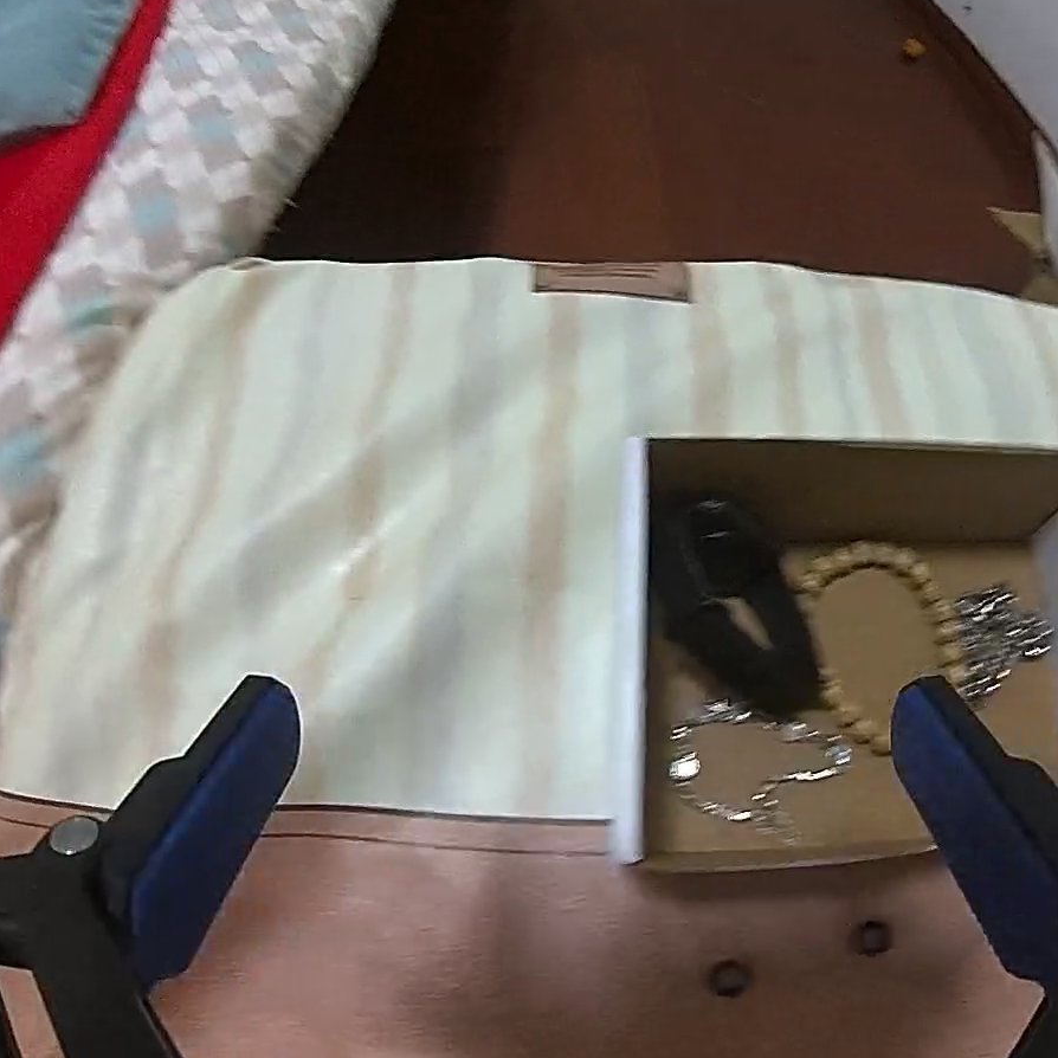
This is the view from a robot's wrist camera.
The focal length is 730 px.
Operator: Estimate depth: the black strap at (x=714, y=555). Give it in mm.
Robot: 237 mm
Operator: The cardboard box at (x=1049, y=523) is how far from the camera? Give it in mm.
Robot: 247 mm
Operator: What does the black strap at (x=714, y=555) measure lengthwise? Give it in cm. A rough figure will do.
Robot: 8 cm
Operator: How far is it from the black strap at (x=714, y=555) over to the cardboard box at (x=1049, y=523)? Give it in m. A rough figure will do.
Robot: 0.14 m
